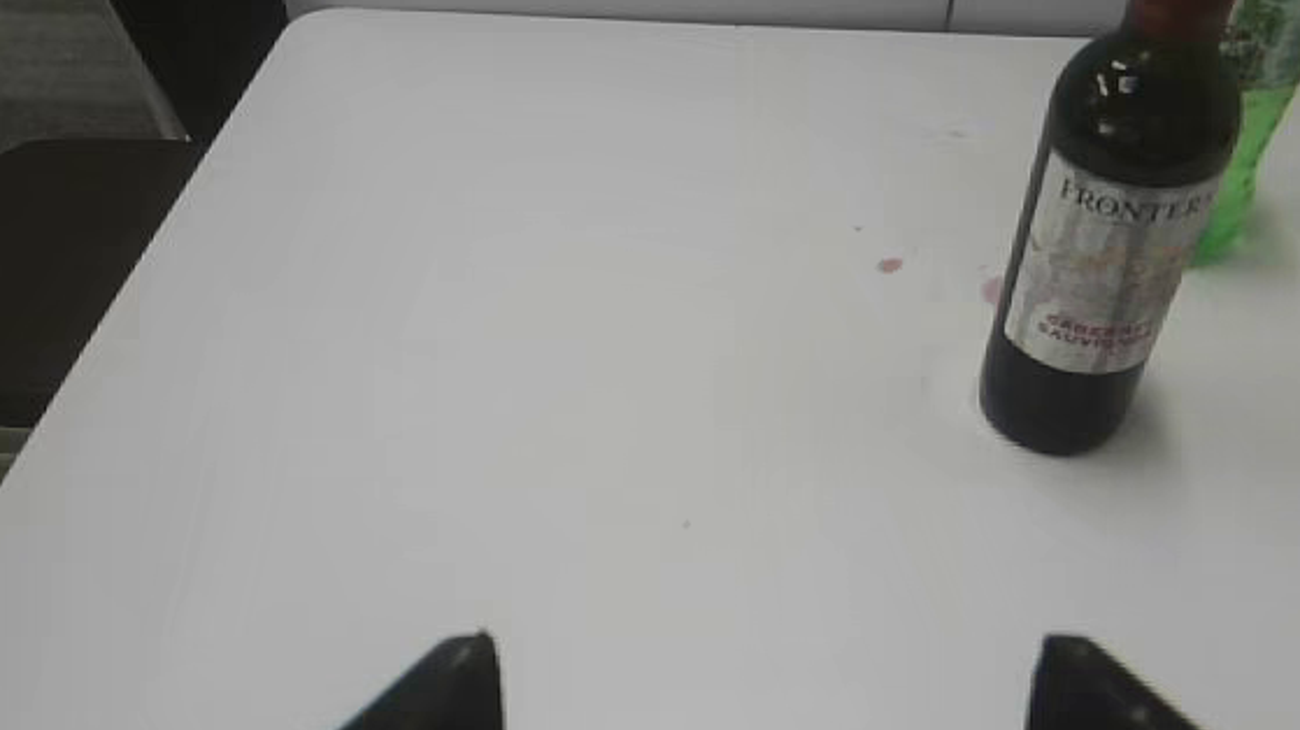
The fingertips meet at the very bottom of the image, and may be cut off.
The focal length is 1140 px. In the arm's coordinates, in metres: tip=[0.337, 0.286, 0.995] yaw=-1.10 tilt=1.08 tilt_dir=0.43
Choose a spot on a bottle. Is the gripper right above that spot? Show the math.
Bottle: at (1108, 242)
Where the gripper would land: below the image
Error right in the image ≈ 0.125 m
Error up in the image ≈ 0.235 m
Image right, in the arm's axes = (cos(yaw), sin(yaw)) = (cos(-1.10), sin(-1.10)) = (0.454, -0.891)
Image up, in the arm's axes = (-sin(yaw), cos(yaw)) = (0.891, 0.454)
Move = error right × image right + error up × image up = 0.125 × (0.454, -0.891) + 0.235 × (0.891, 0.454) = (0.266, -0.005) m
Goal = tip + move = (0.337, 0.286) + (0.266, -0.005) = (0.603, 0.281) m
Length of the move = √(0.266² + (-0.005)²) = 0.266 m
Lined up (within 0.02 m)? 0.266 ≥ 0.02, so no
